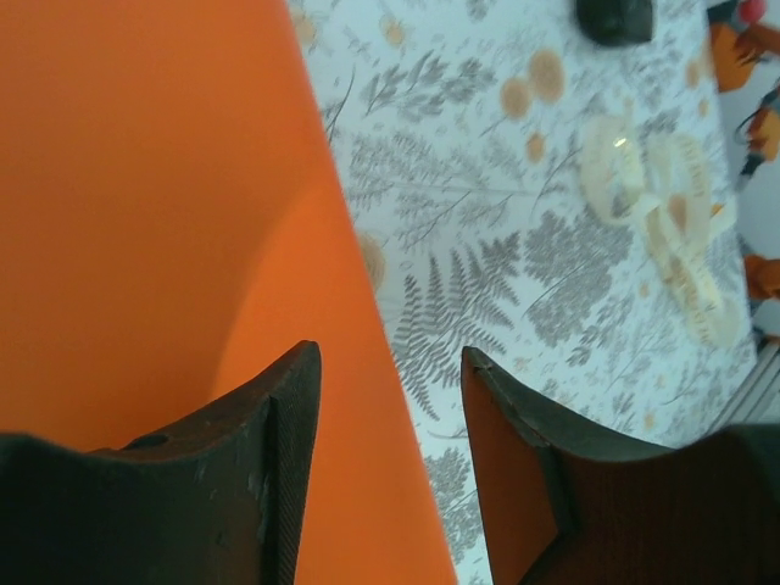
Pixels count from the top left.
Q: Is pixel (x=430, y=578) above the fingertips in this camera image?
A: No.
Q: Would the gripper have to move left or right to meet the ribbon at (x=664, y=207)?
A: Right, no doubt.
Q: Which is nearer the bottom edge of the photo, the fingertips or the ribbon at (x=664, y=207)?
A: The fingertips are closer to the bottom edge than the ribbon at (x=664, y=207).
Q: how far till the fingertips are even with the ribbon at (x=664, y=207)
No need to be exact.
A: 0.28 meters forward.
